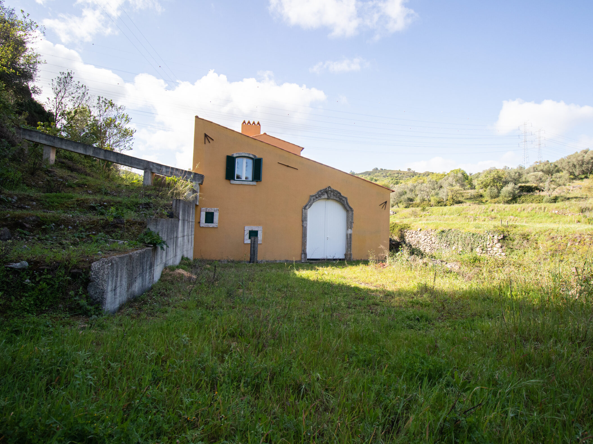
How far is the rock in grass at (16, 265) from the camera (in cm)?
313.1
